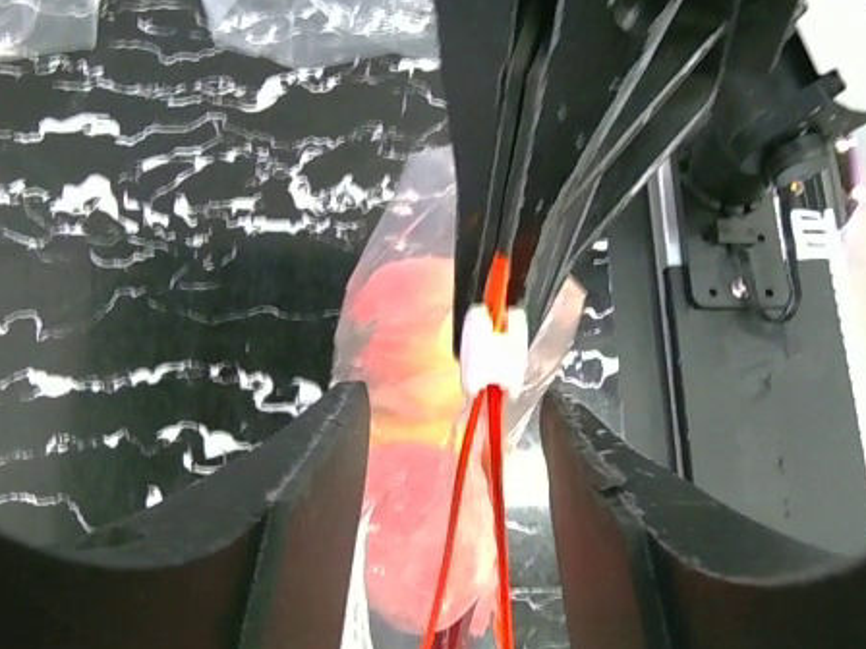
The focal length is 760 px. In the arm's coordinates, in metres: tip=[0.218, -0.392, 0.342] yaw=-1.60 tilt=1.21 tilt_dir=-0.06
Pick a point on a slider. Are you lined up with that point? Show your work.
Slider: pixel (495, 348)
Where the gripper would land if it went straight down: (455, 409)
Offset right in the picture ~ 0.006 m
Offset up in the picture ~ 0.007 m
Picture right, in the arm's axes = (cos(yaw), sin(yaw)) = (cos(-1.60), sin(-1.60)) = (-0.029, -1.000)
Picture up, in the arm's axes = (-sin(yaw), cos(yaw)) = (1.000, -0.029)
Move = offset right * picture right + offset up * picture up = 0.006 * (-0.029, -1.000) + 0.007 * (1.000, -0.029) = (0.007, -0.006) m
Goal = tip + move = (0.218, -0.392) + (0.007, -0.006) = (0.225, -0.398) m
Length of the move = sqrt(0.007**2 + (-0.006)**2) = 0.009 m
Lined up (within 0.02 m)? 0.009 < 0.02, so yes
